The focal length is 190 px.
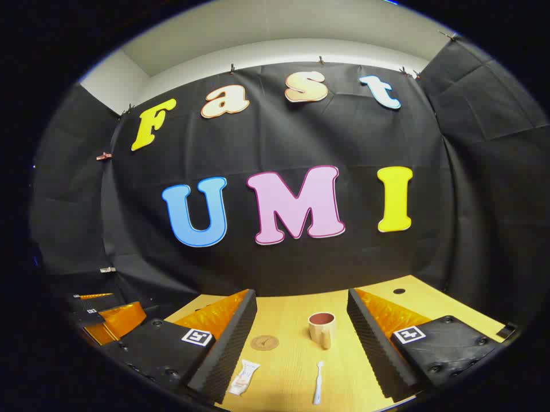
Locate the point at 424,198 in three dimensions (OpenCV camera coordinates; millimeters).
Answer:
(679, -44, 643)

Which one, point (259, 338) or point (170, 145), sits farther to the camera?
point (170, 145)

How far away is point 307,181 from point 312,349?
65.9cm

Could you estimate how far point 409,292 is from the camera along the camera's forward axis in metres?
0.503

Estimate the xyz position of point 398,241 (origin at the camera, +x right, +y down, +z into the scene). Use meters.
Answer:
(0.542, 0.177, 0.670)

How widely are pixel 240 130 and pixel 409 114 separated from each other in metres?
0.828

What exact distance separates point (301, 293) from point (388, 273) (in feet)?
1.403

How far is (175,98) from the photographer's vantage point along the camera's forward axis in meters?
0.692

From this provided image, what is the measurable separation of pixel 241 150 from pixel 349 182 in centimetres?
45.9

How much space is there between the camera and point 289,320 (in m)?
0.548

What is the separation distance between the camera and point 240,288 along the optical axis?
781 millimetres

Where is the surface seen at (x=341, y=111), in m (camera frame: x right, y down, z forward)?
(0.273, -0.472, 0.670)

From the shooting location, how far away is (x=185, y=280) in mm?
796

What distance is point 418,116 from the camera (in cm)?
62.4

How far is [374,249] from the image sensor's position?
0.687 meters

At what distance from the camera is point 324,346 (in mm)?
354

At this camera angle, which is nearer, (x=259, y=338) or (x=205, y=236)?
(x=259, y=338)

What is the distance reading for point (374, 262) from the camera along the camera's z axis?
693 mm

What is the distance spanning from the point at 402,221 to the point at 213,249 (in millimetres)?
835

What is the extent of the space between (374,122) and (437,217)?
606 millimetres

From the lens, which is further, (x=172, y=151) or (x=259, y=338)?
(x=172, y=151)
